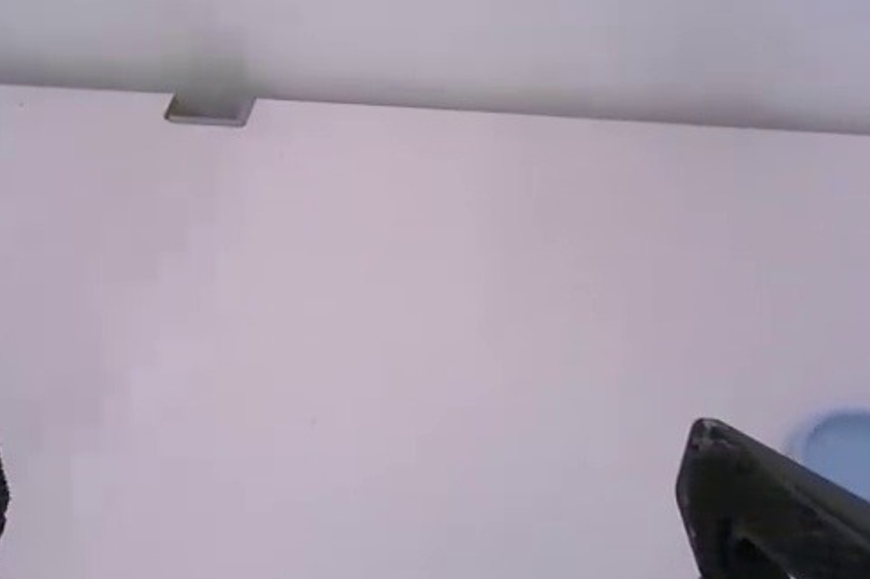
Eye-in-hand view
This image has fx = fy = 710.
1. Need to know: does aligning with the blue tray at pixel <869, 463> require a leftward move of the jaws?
Nope.
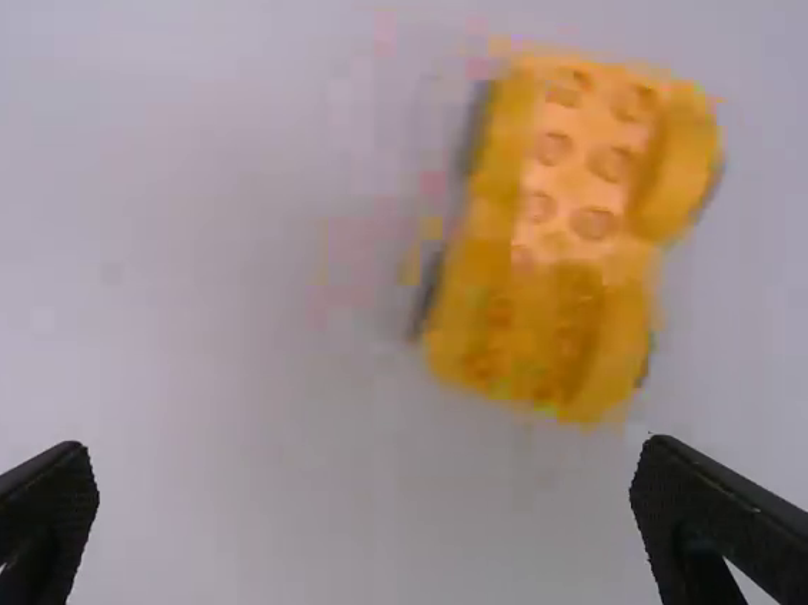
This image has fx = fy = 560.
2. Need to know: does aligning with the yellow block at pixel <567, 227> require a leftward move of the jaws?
Nope.
